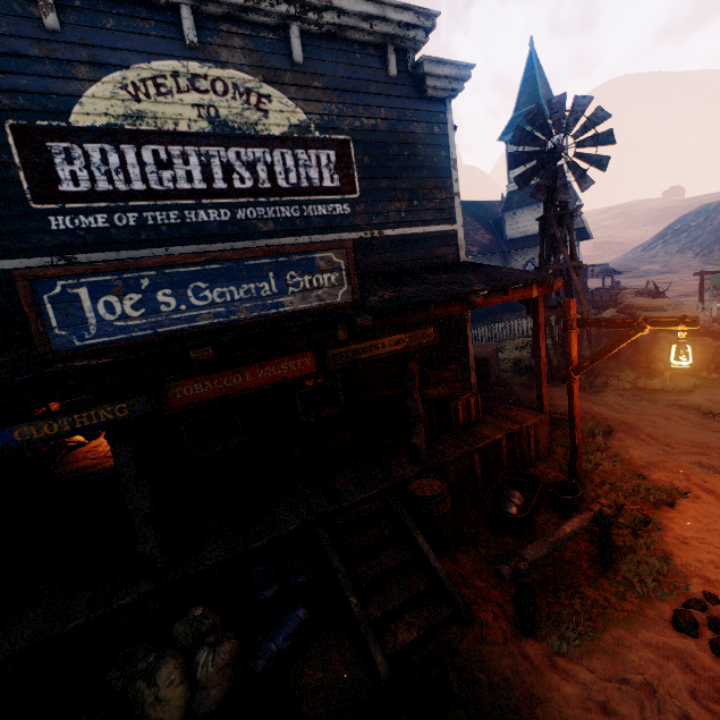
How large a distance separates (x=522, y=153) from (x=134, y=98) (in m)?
9.88

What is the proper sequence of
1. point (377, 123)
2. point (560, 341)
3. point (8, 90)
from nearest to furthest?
point (8, 90) → point (377, 123) → point (560, 341)

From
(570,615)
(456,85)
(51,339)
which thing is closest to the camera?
(51,339)

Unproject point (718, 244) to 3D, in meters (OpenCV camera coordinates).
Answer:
(48.37, -15.67, 48.95)

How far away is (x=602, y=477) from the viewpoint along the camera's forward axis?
669 centimetres

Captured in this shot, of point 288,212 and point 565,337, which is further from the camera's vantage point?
point 288,212

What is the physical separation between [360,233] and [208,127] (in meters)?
3.00

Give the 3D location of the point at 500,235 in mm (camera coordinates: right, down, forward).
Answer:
(11898, -10600, 30725)

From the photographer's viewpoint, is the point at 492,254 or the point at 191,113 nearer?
the point at 191,113

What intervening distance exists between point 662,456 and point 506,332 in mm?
14817

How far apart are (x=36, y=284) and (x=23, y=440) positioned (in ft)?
5.03

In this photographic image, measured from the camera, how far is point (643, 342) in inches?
473

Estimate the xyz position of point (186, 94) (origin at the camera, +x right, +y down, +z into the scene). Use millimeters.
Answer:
(-2645, -4048, 5532)

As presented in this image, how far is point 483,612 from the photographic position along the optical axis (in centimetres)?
442

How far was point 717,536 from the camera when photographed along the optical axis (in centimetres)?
504

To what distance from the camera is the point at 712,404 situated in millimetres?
8911

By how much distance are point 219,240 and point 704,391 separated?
12.4m

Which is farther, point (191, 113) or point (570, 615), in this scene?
point (191, 113)

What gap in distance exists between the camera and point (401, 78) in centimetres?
715

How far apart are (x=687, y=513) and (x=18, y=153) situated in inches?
422

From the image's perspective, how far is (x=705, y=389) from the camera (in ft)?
32.1

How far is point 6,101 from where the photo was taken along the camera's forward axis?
4.64m

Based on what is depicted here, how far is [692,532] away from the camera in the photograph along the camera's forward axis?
5165mm
